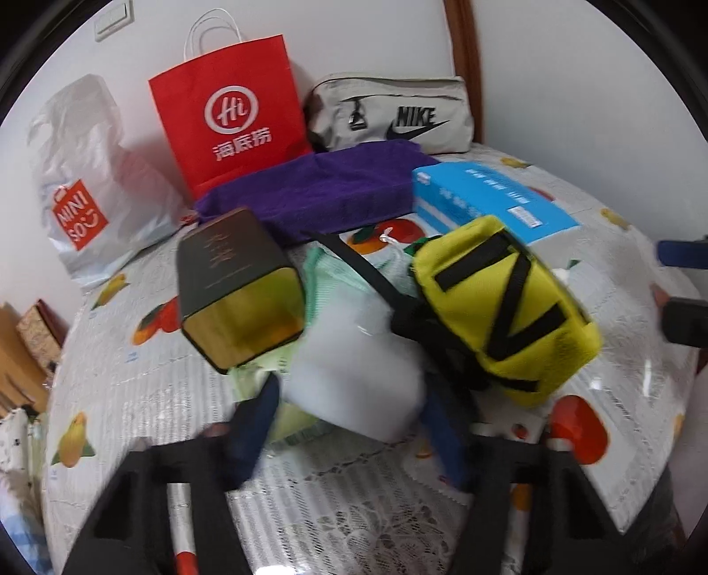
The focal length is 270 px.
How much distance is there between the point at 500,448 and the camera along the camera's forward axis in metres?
0.06

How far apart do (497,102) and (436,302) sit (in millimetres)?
748

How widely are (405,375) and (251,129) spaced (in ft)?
1.45

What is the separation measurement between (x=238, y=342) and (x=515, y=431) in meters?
0.18

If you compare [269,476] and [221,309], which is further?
[221,309]

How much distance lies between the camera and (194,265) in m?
0.17

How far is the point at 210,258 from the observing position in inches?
6.71

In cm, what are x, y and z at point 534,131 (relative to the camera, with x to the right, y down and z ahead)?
(45.9, -43.7, 44.9)

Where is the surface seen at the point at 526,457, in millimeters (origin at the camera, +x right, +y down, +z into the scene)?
(53, 45, 59)

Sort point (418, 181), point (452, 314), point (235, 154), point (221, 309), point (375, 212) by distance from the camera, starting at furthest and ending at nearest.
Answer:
point (235, 154), point (375, 212), point (418, 181), point (221, 309), point (452, 314)

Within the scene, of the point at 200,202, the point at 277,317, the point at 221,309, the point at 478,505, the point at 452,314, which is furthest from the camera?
the point at 200,202

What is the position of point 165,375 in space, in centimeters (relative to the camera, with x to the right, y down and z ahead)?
(-15.2, 5.7, 18.3)

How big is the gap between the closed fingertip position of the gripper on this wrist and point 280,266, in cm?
7.4

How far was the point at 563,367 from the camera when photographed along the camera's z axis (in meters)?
0.10

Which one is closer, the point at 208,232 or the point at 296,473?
the point at 296,473

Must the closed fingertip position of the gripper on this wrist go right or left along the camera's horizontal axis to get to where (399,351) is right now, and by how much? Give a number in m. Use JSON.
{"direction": "right", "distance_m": 0.021}

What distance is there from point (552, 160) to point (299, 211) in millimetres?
634

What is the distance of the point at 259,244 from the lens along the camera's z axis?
171mm

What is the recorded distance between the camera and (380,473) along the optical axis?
0.12m

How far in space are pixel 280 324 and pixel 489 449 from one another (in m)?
0.15

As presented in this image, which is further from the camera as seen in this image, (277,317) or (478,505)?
(277,317)

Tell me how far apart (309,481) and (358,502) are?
28mm

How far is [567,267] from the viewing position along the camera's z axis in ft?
0.63

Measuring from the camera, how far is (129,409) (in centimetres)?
16.1

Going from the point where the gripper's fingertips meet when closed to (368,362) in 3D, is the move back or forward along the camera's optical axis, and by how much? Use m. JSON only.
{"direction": "back", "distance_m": 0.028}

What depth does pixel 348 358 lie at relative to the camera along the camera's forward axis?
10.2cm

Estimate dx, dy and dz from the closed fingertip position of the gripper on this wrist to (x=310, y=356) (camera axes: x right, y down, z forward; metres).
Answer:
(-0.015, -0.016, -0.030)
